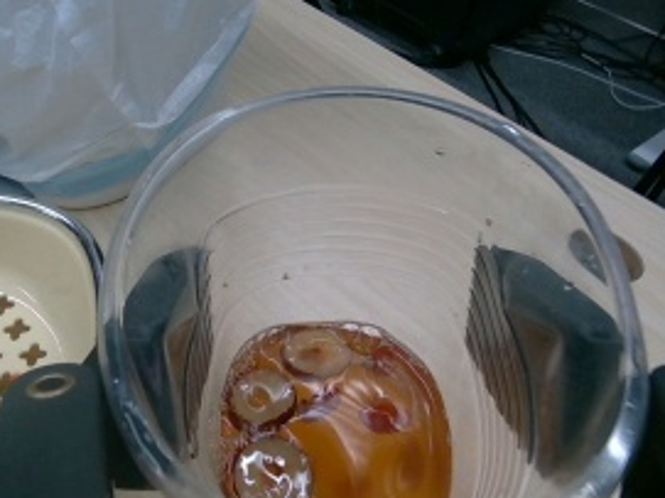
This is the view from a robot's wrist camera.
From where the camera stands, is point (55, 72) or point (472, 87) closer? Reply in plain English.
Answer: The nearer one is point (55, 72).
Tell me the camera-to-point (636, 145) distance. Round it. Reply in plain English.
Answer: Roughly 164 centimetres from the viewpoint.
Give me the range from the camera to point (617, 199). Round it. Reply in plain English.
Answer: Roughly 42 centimetres.
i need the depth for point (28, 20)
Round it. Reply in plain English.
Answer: 22 centimetres, roughly.
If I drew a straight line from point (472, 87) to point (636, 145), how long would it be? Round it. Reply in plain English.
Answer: ~51 centimetres
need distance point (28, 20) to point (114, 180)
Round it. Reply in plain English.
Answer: roughly 11 centimetres
